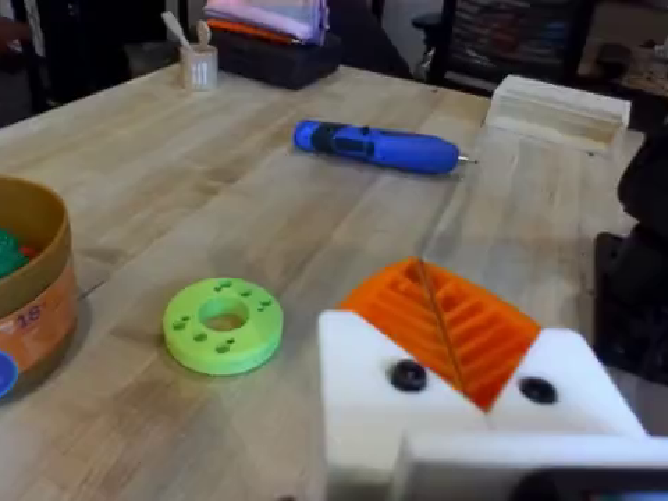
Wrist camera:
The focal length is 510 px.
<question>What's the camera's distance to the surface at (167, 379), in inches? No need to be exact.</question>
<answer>roughly 14 inches</answer>
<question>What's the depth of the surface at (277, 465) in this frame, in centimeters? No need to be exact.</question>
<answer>roughly 31 centimeters</answer>
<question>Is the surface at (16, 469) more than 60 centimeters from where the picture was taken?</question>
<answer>no</answer>
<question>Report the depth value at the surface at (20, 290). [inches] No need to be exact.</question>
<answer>roughly 11 inches</answer>
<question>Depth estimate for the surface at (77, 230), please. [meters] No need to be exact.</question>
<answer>roughly 0.47 meters</answer>
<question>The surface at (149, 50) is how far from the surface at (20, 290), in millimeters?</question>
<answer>roughly 2383 millimeters</answer>
